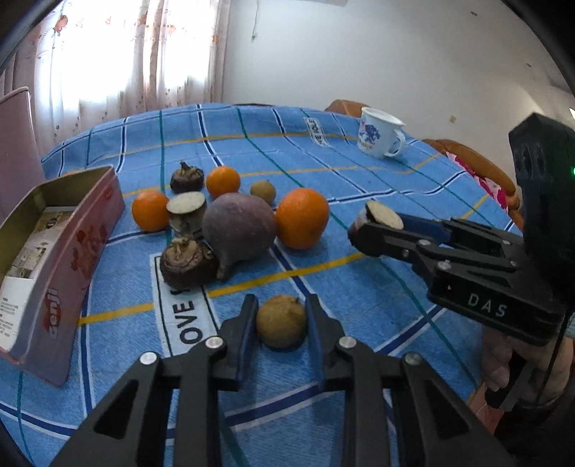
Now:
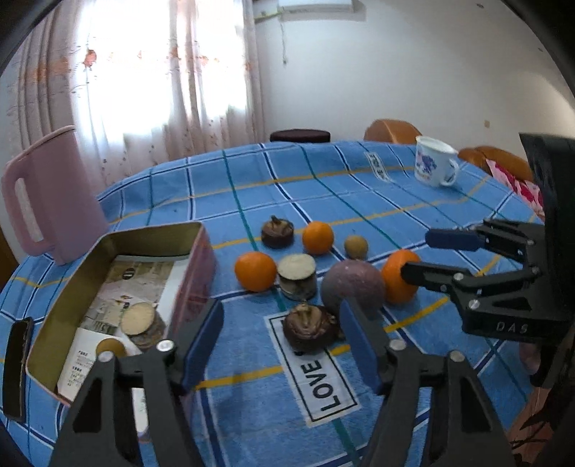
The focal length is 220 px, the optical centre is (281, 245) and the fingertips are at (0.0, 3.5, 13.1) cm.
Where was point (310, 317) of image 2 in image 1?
[184, 250]
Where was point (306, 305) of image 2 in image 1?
[182, 237]
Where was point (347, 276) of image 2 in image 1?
[224, 205]
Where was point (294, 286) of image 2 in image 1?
[180, 221]
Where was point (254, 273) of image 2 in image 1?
[146, 210]
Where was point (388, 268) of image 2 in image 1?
[282, 206]
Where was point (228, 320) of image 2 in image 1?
[119, 258]
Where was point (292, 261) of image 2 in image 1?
[183, 198]
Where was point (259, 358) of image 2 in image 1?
[135, 295]
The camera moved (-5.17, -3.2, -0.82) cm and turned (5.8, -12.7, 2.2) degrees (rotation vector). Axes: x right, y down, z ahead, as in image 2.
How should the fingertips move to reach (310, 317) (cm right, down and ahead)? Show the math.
In image 1: (184, 250)
Lens distortion: too large to triangulate
Depth by eye ≈ 14.7 cm
Right of the camera ≈ 2.1 cm
Down from the camera ≈ 5.0 cm
Offset = (right, down, depth) - fingertips = (2.1, 5.0, 14.7) - (0.0, 3.5, 13.1) = (2.1, 1.5, 1.6) cm
Between the fingers? no
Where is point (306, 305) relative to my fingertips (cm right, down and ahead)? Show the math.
In image 1: (182, 237)
Lens distortion: too large to triangulate
Depth by eye ≈ 15.3 cm
Right of the camera = (x - centre x) × depth / focal length = (306 - 281) × 15.3 / 220 = 1.7 cm
Down from the camera = (y - centre y) × depth / focal length = (305 - 245) × 15.3 / 220 = 4.2 cm
Offset = (right, down, depth) - fingertips = (1.7, 4.2, 15.3) - (0.0, 3.5, 13.1) = (1.7, 0.7, 2.2) cm
Between the fingers? no
